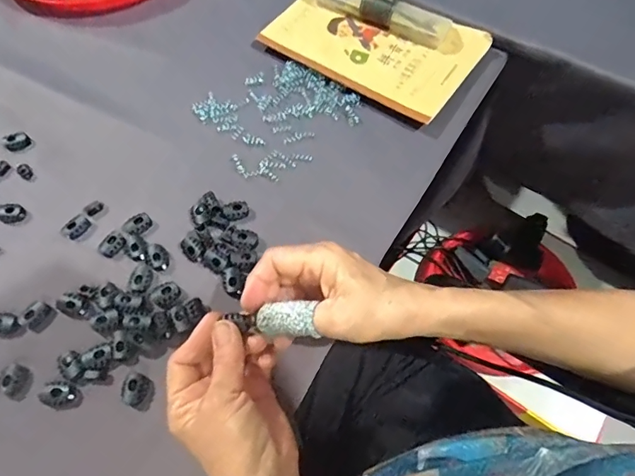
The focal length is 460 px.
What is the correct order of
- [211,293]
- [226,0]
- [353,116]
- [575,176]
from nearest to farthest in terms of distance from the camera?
[211,293], [353,116], [226,0], [575,176]

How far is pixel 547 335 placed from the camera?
313mm

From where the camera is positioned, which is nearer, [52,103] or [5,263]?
[5,263]

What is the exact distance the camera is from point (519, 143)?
608mm

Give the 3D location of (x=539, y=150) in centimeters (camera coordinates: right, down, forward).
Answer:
(29.5, -11.6, 60.2)

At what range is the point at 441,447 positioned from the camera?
328 mm

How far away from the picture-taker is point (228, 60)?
1.610 ft

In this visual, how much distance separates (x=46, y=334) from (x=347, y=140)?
30.3 cm

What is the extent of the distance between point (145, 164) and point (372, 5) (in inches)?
11.21

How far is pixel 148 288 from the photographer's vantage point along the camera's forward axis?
371 mm

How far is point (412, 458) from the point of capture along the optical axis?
0.334 metres

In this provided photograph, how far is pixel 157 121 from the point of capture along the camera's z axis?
44.7cm

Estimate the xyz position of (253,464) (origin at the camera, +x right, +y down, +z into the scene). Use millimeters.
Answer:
(-37, 129, 265)

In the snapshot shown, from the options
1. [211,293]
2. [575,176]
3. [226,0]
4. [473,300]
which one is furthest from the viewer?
[575,176]

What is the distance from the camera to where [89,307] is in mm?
365

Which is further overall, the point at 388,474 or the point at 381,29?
the point at 381,29

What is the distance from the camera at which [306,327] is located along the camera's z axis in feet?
0.973

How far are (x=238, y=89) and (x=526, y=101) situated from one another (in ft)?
1.113

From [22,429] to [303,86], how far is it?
37.4 centimetres

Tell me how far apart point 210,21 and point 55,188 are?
260 mm

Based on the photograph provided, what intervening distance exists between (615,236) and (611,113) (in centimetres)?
20.4

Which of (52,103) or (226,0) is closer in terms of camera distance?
(52,103)

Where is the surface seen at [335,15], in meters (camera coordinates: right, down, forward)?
(0.020, -0.245, 0.499)
